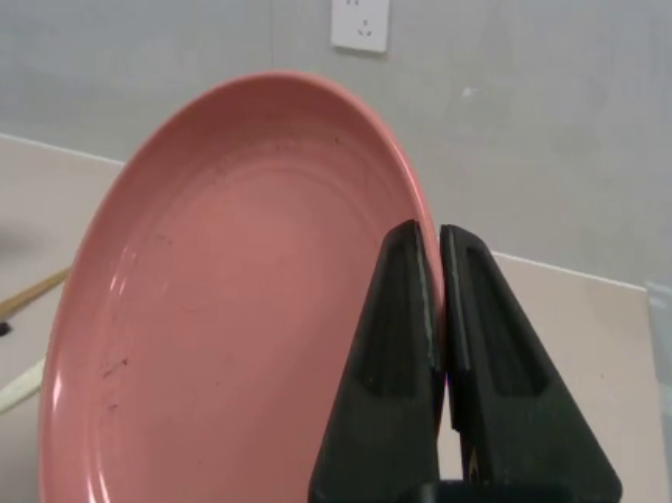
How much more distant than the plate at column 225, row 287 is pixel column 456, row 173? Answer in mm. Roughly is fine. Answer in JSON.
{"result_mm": 587}
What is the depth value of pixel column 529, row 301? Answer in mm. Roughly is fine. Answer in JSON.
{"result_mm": 705}
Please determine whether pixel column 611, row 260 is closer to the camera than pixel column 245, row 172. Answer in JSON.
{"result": false}
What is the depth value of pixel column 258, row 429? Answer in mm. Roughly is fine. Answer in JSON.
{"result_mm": 166}
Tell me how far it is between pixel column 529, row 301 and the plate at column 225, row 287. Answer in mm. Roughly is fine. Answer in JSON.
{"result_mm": 605}
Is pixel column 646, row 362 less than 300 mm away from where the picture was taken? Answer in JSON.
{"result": false}
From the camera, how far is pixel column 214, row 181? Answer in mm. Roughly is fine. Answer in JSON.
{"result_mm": 204}
